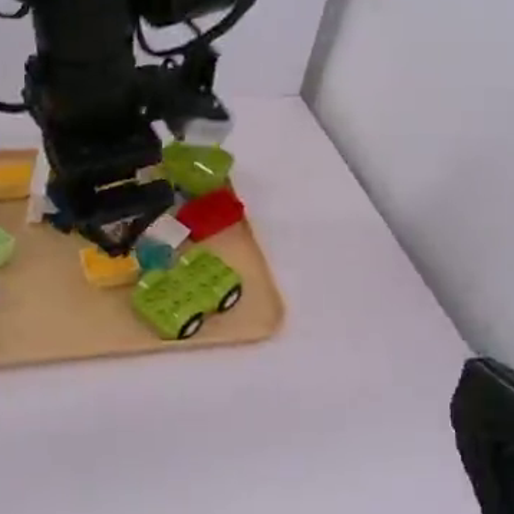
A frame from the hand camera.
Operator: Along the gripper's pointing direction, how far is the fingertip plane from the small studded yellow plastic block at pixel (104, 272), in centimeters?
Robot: About 34.0 centimeters
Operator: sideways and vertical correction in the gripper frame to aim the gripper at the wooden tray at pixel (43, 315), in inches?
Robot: 4.8 inches left and 9.1 inches down
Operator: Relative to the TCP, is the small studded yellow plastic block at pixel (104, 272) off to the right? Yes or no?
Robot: No
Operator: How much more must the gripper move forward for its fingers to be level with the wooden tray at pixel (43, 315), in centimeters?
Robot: About 30.7 centimeters
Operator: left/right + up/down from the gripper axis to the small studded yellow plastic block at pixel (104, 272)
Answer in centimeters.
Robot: 7.5 centimeters left and 21.0 centimeters down
